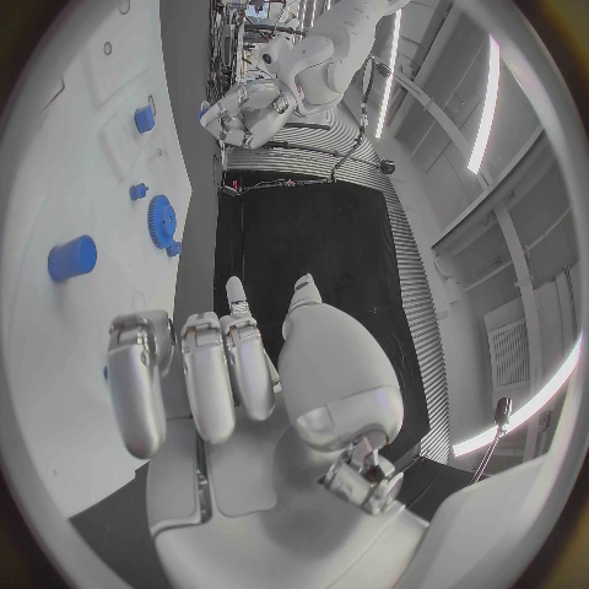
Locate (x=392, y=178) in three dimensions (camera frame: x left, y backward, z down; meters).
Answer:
(-1.279, -1.640, -1.154)

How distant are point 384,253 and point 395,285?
8.50 inches

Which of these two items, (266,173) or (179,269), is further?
(266,173)

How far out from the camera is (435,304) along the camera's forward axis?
48.56 inches

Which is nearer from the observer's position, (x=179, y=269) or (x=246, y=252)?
(x=179, y=269)

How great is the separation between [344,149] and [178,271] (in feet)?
6.537

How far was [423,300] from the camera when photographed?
1.217m

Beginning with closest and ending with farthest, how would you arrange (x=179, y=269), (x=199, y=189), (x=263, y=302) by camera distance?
(x=179, y=269) < (x=199, y=189) < (x=263, y=302)

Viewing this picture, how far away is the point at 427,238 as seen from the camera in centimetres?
146.4

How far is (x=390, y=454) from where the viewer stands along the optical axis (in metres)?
0.771

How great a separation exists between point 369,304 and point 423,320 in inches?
26.27

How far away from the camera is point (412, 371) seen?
99.5cm

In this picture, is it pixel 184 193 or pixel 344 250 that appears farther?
pixel 344 250

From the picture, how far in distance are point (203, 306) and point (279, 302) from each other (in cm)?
50.0

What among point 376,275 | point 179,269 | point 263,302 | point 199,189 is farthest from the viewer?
point 376,275

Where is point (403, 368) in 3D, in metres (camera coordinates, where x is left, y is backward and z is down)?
(-0.821, -0.986, 0.431)

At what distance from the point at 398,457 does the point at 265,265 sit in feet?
4.375

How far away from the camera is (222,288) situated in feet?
2.665

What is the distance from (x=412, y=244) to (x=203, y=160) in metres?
1.775

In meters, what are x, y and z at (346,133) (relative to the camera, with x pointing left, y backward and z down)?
(-0.739, -1.677, -1.662)

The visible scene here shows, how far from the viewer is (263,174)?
93.0 cm

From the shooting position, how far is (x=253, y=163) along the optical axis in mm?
1000

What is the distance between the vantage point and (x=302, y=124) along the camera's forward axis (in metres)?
0.512
